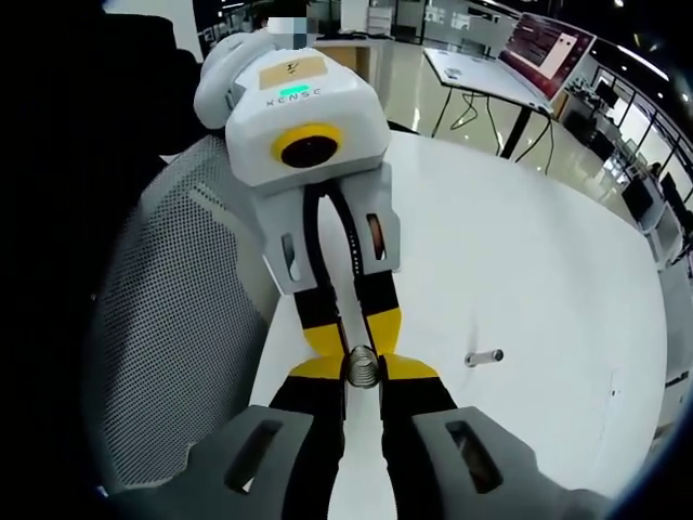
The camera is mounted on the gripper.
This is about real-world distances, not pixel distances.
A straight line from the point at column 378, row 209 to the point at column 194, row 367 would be nine inches long.
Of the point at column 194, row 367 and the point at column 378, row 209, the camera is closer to the point at column 378, row 209.
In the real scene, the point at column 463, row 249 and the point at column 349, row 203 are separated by nine inches, point to point.
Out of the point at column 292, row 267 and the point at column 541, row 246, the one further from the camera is the point at column 541, row 246.
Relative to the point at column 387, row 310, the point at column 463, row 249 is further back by six inches.
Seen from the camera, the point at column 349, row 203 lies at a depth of five inches.
